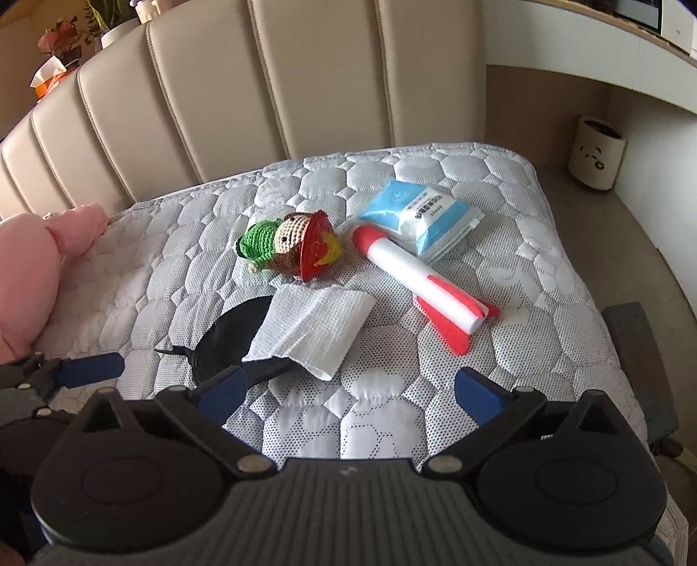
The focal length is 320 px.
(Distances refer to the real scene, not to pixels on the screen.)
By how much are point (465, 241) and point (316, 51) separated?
0.350m

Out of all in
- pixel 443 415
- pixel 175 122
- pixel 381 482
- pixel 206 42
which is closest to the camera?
pixel 381 482

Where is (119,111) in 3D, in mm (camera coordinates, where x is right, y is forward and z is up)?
(-416, 393, 330)

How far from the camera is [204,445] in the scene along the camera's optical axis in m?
0.060

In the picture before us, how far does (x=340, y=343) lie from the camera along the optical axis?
0.257m

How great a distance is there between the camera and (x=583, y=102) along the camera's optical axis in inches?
34.52

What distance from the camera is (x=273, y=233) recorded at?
34.3 cm

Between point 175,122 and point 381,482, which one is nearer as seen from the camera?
point 381,482

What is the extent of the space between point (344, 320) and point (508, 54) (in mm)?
584

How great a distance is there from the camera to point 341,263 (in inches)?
13.95

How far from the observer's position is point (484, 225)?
354 mm

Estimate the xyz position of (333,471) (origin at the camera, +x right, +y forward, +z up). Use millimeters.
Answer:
(-4, 55, -33)

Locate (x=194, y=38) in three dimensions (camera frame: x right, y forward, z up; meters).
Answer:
(-0.242, 0.331, 0.395)

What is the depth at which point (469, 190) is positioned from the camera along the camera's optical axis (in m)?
0.395

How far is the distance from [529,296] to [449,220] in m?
0.112

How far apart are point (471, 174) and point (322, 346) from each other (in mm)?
328

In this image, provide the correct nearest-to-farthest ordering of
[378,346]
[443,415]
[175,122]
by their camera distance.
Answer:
[443,415] < [378,346] < [175,122]

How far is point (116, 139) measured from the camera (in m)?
0.431

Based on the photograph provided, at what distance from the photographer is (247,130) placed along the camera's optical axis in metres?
0.469

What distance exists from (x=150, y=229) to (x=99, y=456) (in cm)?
52.2

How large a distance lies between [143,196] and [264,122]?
0.988ft

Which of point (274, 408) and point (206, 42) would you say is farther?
point (206, 42)

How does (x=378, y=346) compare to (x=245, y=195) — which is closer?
(x=378, y=346)
